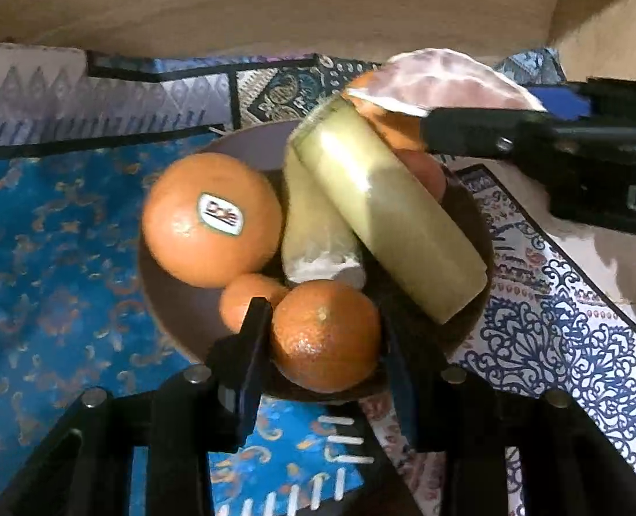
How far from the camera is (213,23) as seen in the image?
21.5 cm

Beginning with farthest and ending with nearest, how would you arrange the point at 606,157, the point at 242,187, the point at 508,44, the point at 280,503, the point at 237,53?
the point at 508,44 > the point at 237,53 > the point at 242,187 > the point at 280,503 > the point at 606,157

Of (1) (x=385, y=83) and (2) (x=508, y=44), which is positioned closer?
(1) (x=385, y=83)

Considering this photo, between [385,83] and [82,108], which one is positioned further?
[82,108]

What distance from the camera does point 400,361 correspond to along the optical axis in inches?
3.49

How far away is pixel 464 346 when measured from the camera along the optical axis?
161 mm

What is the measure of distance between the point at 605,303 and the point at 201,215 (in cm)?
23.4

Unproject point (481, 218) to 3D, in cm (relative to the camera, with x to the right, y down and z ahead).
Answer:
(9.3, -2.1, 18.6)

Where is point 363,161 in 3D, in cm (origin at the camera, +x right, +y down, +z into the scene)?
(1.9, -3.9, 14.1)

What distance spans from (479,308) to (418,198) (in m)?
0.060

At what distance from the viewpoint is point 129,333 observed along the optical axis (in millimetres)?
160

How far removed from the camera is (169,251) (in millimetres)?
140

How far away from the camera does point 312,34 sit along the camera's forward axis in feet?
0.820

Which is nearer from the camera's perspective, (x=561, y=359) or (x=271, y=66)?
(x=561, y=359)

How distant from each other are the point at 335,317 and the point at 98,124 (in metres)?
0.190

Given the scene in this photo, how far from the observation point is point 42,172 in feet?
0.486

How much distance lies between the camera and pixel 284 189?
0.595 ft

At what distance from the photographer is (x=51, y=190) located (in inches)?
6.22

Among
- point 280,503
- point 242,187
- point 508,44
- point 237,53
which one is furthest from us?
point 508,44

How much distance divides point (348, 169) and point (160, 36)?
0.194 metres

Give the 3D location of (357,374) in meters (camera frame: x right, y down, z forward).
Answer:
(0.011, 0.035, 0.102)

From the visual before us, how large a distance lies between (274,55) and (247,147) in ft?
0.302
